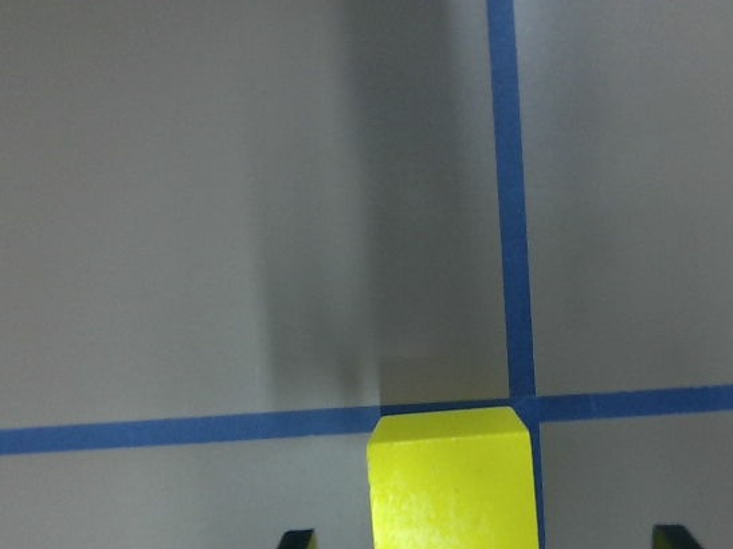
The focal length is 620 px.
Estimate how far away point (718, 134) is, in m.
0.230
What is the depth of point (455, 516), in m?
0.186
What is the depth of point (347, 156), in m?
0.231
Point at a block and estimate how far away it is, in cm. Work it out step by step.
Position in the image: (451, 473)
Edge pixels: (372, 515), (534, 503)
Apparent size = √((534 - 372)² + (515 - 503)²) = 162 px
Real size ≈ 4.9 cm
Depth = focal length × real size / apparent size = 620 × 4.9 / 162 = 18.8 cm
